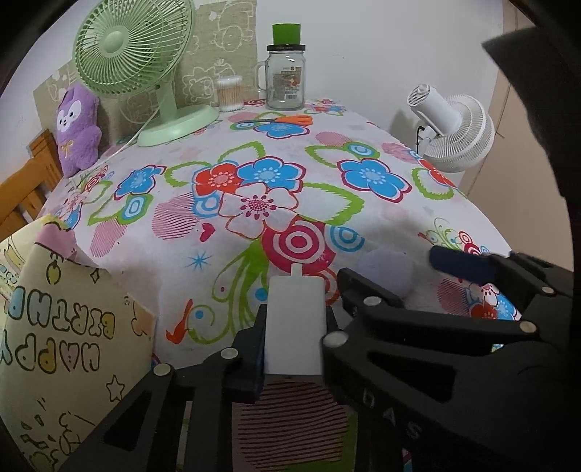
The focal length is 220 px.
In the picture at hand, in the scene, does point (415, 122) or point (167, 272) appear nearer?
point (167, 272)

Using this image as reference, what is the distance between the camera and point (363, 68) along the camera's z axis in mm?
438

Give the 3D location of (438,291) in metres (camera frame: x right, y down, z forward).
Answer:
(0.107, 0.027, 0.137)

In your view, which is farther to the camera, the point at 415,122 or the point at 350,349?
the point at 415,122

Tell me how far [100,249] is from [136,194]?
84mm

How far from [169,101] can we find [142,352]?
41.9 cm

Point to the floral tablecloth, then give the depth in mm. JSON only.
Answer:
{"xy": [363, 225], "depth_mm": 175}

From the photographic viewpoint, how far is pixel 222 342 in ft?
0.39

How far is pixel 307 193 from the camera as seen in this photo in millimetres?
199

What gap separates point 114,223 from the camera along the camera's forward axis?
179 millimetres

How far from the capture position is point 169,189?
0.21 m

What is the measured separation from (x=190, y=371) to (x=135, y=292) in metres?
0.11

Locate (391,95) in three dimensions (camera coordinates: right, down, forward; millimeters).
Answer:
(310, -499, 522)

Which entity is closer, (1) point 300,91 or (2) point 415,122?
(1) point 300,91

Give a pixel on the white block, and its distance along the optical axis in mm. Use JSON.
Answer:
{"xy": [295, 323], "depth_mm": 86}

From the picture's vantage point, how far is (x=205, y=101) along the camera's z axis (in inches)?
16.04

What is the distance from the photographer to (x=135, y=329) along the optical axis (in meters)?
0.10

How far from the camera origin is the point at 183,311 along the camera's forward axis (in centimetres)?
12.8

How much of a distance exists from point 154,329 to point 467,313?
0.22 m
